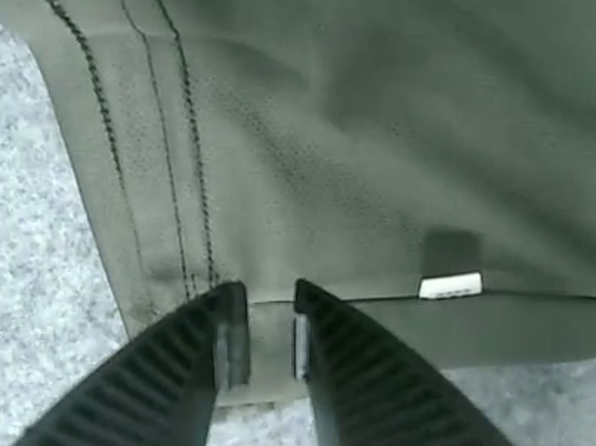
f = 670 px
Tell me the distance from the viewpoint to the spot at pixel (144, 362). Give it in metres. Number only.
0.105

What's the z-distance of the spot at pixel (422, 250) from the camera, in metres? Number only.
0.184

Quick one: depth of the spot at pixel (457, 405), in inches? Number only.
3.8

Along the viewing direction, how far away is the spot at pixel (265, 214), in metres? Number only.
0.172

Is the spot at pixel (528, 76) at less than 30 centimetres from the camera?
yep

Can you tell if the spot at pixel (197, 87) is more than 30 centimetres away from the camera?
nope

